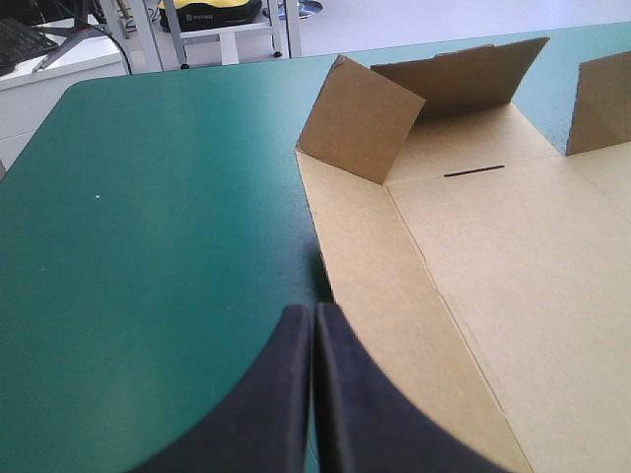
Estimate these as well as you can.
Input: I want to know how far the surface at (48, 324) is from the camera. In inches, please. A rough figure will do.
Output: ~14 in
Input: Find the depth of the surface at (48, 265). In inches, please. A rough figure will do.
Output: ~16 in
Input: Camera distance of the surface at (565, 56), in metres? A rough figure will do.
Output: ~0.67 m
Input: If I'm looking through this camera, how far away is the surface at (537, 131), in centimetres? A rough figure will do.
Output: ~52 cm
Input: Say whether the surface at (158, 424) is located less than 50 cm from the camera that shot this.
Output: Yep
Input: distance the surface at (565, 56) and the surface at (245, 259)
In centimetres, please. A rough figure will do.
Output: ~54 cm
